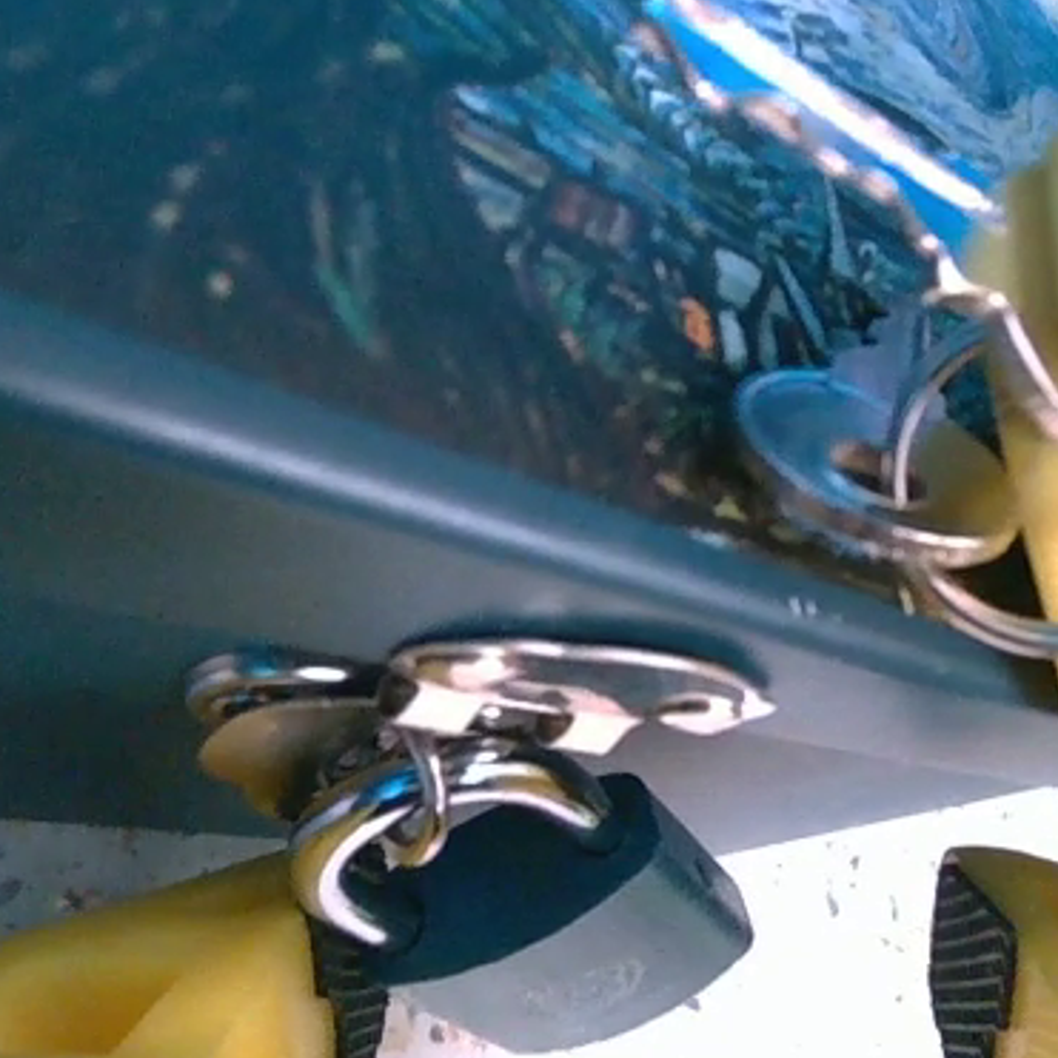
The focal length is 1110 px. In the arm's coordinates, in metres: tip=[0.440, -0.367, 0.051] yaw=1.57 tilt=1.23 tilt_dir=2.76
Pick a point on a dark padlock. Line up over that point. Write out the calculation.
Dark padlock: pixel (557, 939)
Spot straight below the gripper: (656, 902)
Error right in the picture ≈ -0.017 m
Error up in the picture ≈ -0.006 m
Picture right, in the arm's axes = (cos(yaw), sin(yaw)) = (cos(1.57), sin(1.57)) = (0.001, 1.000)
Picture up, in the arm's axes = (-sin(yaw), cos(yaw)) = (-1.000, 0.001)
Move = error right · picture right + error up · picture up = -0.017 · (0.001, 1.000) + (-0.006) · (-1.000, 0.001) = (0.006, -0.017) m
Target = tip + move = (0.440, -0.367) + (0.006, -0.017) = (0.446, -0.384) m
Distance to move = √(0.006² + (-0.017)²) = 0.018 m
Lined up to begin with (within 0.02 m)? 0.018 < 0.02, so yes
